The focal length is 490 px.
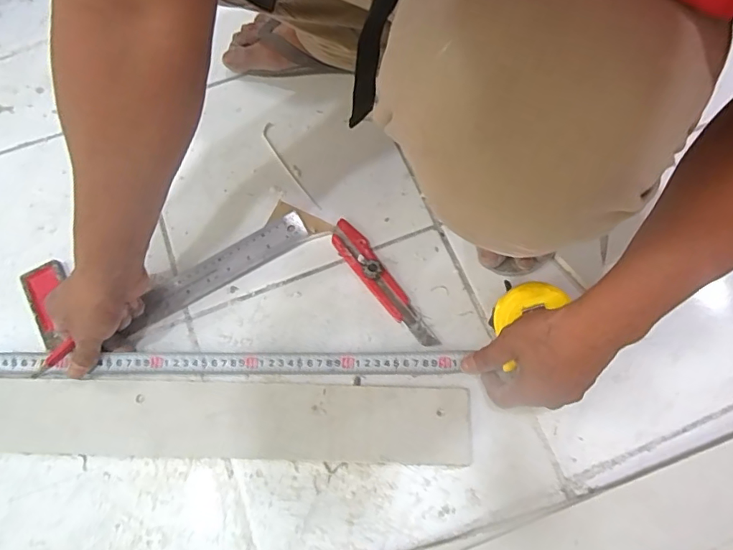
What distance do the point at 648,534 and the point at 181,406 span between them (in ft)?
1.463

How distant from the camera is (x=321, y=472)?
47.6cm

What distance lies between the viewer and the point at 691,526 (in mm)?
416

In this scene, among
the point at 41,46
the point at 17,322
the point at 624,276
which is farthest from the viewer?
the point at 41,46

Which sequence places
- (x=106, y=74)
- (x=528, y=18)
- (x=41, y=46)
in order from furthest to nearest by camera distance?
(x=41, y=46)
(x=106, y=74)
(x=528, y=18)

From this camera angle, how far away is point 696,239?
347 mm

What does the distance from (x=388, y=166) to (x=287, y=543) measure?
1.375 feet

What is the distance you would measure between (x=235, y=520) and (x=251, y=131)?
0.435 meters

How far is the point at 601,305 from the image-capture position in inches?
15.04

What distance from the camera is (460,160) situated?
209mm

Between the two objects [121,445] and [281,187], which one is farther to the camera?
[281,187]

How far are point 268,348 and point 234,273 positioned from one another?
0.302 feet

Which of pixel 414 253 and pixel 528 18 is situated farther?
pixel 414 253

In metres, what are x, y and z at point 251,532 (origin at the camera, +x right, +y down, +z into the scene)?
(-0.107, 0.242, 0.461)

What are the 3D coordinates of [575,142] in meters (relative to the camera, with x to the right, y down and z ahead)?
(0.085, -0.054, 0.194)

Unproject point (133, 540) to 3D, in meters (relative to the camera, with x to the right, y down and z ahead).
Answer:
(-0.218, 0.248, 0.461)

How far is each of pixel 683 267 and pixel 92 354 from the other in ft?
1.741

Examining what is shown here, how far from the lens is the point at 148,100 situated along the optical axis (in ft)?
1.136

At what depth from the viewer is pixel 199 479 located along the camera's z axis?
477mm

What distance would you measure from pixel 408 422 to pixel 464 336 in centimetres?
11.0

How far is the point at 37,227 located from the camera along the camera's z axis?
572 mm

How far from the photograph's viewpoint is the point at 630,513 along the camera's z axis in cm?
41.9

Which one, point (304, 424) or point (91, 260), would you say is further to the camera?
point (304, 424)
